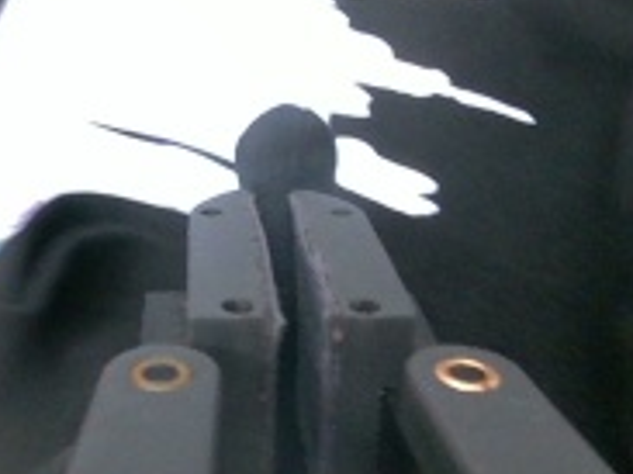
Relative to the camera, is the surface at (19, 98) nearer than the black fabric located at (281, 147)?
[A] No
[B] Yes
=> A
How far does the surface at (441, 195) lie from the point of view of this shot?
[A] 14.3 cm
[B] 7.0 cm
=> A
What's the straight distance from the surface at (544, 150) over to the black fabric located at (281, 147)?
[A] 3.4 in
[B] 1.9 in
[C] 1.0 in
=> B
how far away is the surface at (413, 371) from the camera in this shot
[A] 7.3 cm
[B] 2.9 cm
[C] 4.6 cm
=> A
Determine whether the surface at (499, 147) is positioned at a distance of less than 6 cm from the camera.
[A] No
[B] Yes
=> A
